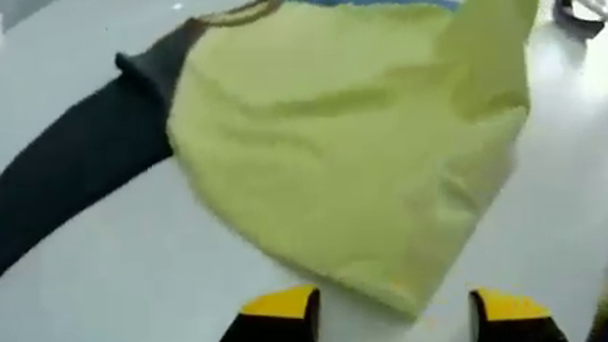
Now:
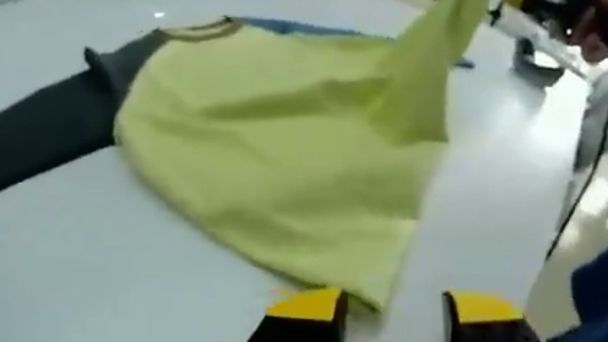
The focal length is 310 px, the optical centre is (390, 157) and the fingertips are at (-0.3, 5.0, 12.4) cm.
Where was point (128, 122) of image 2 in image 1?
[179, 126]
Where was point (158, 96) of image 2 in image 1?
[207, 92]
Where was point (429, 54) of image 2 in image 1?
[499, 20]
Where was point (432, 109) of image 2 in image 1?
[505, 77]
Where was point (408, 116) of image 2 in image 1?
[481, 84]
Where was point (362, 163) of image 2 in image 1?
[434, 139]
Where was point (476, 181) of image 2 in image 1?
[540, 146]
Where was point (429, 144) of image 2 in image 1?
[508, 110]
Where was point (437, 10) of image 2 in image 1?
out of view
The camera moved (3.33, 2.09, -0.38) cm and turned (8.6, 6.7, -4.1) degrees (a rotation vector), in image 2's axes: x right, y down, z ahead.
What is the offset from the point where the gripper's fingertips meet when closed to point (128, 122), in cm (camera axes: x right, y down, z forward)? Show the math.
In image 1: (179, 126)
Lens distortion: too large to triangulate
Estimated depth ≈ 16.8 cm
Right of the camera ≈ -19.7 cm
Down from the camera ≈ -2.6 cm
Offset = (right, down, depth) - fingertips = (-19.7, -2.6, 16.8) - (-0.3, 5.0, 12.4) = (-19.4, -7.6, 4.4) cm
Between the fingers? no
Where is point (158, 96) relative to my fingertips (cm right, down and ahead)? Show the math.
In image 1: (207, 92)
Lens distortion: too large to triangulate
Estimated depth ≈ 20.6 cm
Right of the camera ≈ -19.9 cm
Down from the camera ≈ -5.2 cm
Offset = (right, down, depth) - fingertips = (-19.9, -5.2, 20.6) - (-0.3, 5.0, 12.4) = (-19.6, -10.2, 8.2) cm
Between the fingers? no
